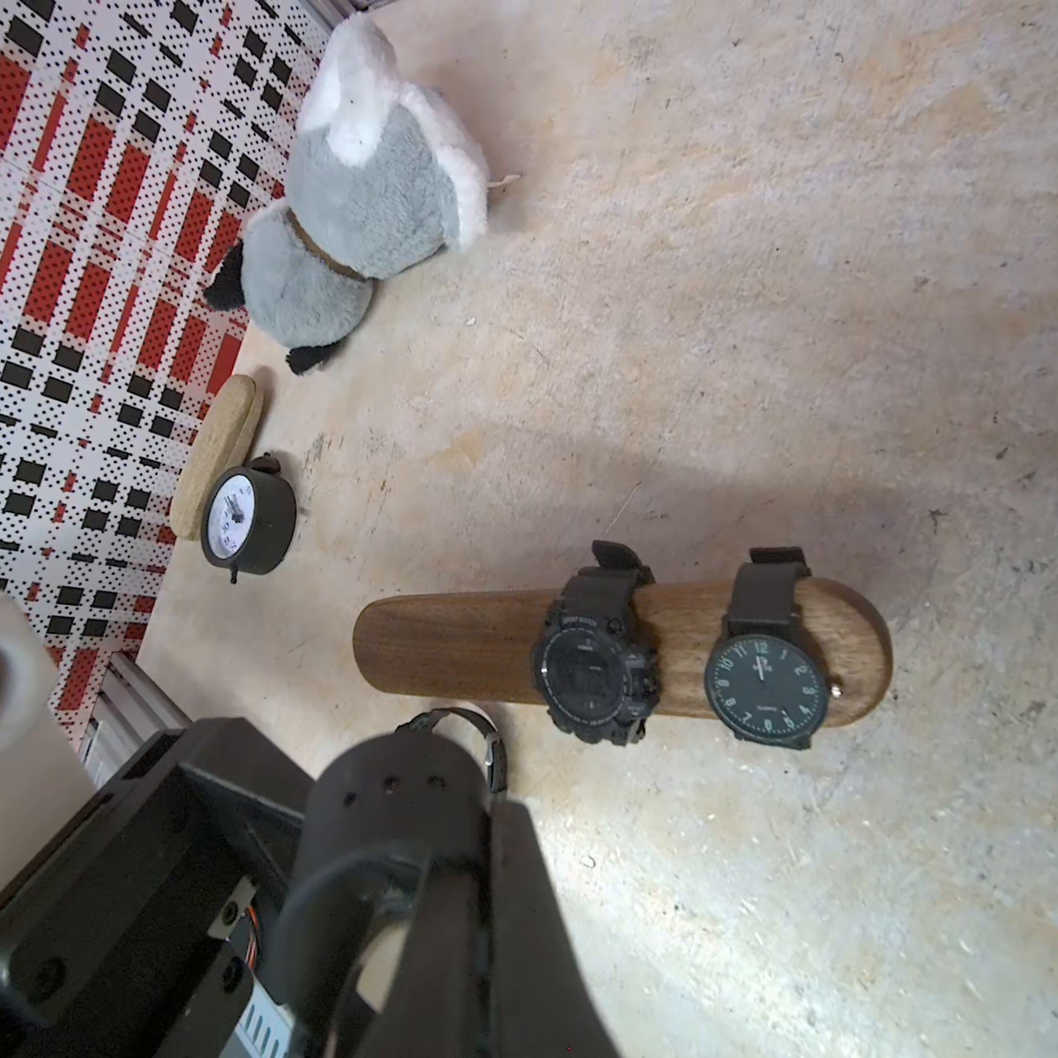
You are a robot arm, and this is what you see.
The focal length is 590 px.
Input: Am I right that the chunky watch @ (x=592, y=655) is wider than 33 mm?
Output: Yes
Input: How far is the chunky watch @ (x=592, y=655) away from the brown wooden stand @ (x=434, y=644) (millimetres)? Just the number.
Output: 97
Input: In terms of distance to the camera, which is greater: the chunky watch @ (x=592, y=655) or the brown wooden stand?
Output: brown wooden stand
